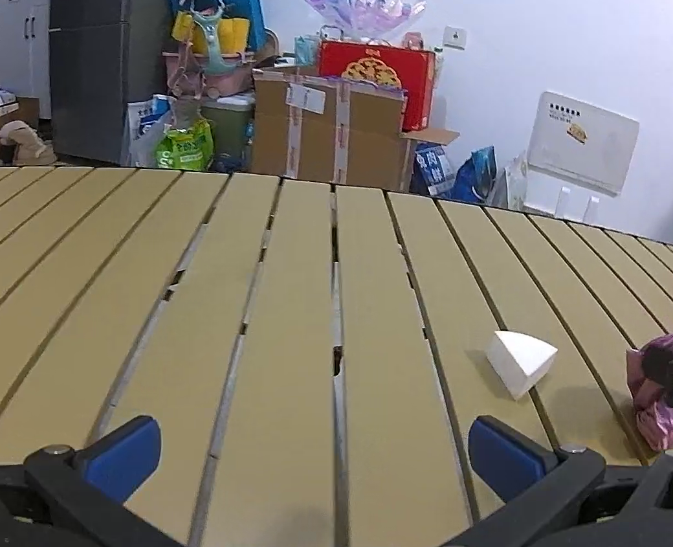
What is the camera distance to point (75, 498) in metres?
0.068

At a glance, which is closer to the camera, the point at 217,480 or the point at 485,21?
the point at 217,480

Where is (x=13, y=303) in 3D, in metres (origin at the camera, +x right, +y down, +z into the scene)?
(-0.224, 0.018, 0.281)

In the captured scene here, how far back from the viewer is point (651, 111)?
1585 millimetres

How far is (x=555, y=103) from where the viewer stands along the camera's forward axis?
172.8cm

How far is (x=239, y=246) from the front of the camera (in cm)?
39.3

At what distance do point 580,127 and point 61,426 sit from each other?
2.014m

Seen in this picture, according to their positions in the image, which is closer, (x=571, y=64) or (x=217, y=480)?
(x=217, y=480)

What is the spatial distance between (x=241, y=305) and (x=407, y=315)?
0.113m

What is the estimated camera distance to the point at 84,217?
0.417 meters

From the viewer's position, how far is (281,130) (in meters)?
1.560

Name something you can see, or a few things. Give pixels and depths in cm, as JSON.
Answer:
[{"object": "white wedge-shaped scrap", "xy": [523, 360], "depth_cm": 26.5}, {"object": "grey fridge", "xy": [123, 11], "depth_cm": 164.5}]

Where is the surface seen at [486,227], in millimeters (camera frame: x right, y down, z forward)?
(162, -51, 506)

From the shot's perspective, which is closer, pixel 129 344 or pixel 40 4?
pixel 129 344

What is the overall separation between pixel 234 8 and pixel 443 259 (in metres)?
1.831

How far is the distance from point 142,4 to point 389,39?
1.052 meters

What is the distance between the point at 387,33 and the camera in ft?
5.994

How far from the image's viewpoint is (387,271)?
0.384 meters
